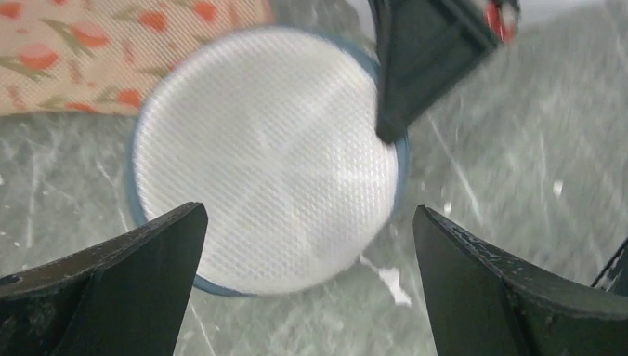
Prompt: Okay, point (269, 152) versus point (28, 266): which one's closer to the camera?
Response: point (269, 152)

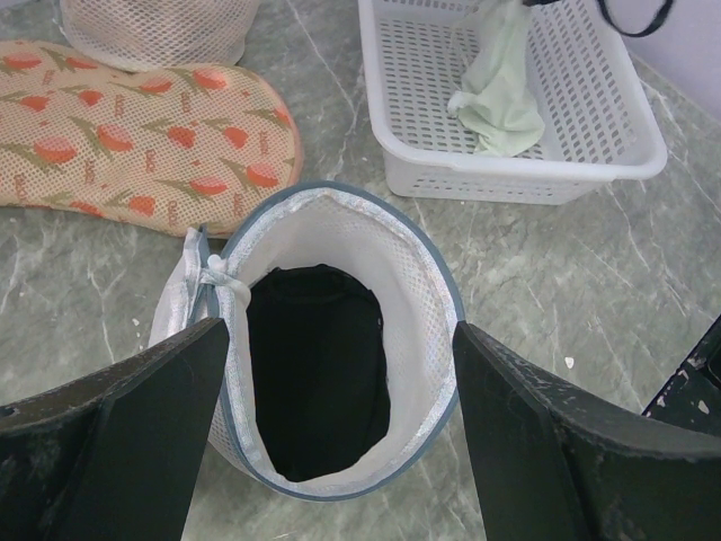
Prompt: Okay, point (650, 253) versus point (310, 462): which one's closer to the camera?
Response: point (310, 462)

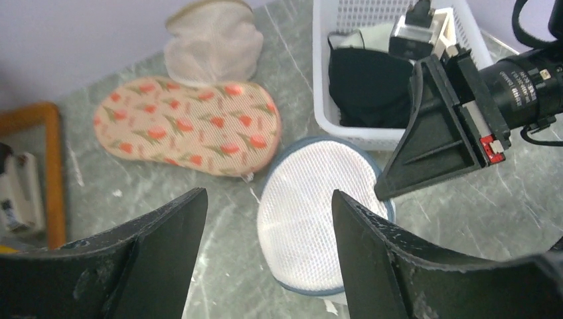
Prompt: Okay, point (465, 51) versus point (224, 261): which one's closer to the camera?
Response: point (465, 51)

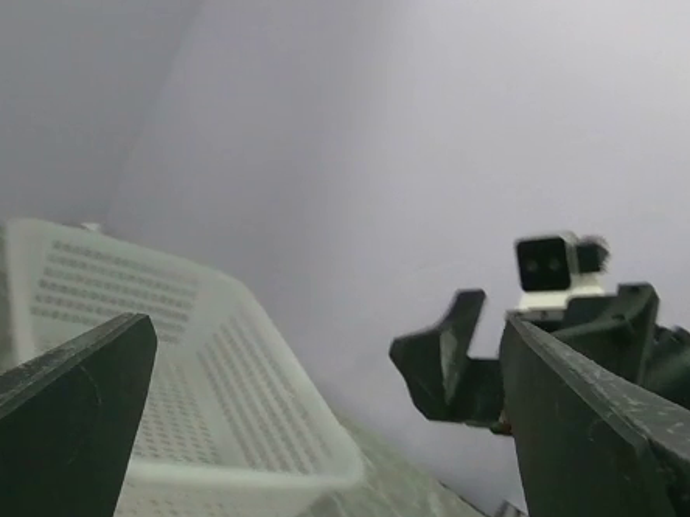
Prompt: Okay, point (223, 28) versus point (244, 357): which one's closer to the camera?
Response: point (244, 357)

